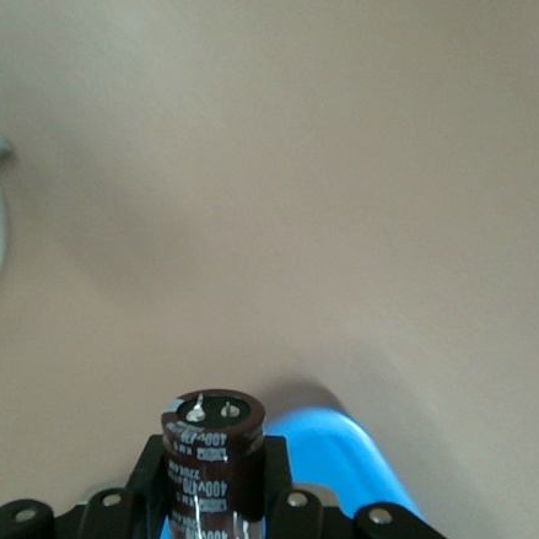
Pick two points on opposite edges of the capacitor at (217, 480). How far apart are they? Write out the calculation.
Physical size ~ 2.6 cm
Edge pixels: (170, 482), (263, 479)
Apparent size = sqrt((263 - 170)**2 + (482 - 479)**2) = 93 px
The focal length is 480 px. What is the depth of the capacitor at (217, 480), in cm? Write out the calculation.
Distance = focal length * physical size / apparent size = 480 * 2.6 / 93 = 13.4 cm
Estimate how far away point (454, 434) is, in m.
0.332
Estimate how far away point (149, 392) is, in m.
0.326
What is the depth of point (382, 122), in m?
0.300
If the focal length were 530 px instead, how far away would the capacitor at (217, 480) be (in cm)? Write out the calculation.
Distance = focal length * physical size / apparent size = 530 * 2.6 / 93 = 14.8 cm
